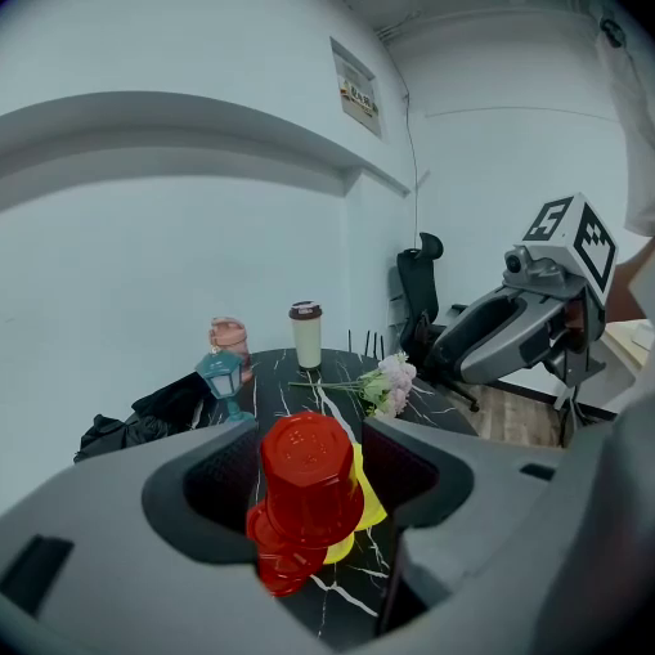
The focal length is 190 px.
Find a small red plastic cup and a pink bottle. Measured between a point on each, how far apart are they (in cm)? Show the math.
Small red plastic cup: at (313, 490), depth ≈ 8.8 cm
Pink bottle: at (227, 332), depth ≈ 47.4 cm
Difference in the image plane ≈ 22.3 cm
Depth difference = 47.4 - 8.8 = 38.6 cm
Straight-line distance = √(difference in the image plane² + depth difference²) = √(22.3² + 38.6²) = 44.6 cm
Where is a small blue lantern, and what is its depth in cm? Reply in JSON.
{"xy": [221, 367], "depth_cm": 28.7}
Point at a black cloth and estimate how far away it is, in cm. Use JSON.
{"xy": [165, 412], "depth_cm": 33.5}
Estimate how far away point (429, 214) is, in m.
1.185
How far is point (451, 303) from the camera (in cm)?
130.6
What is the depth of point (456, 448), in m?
0.056
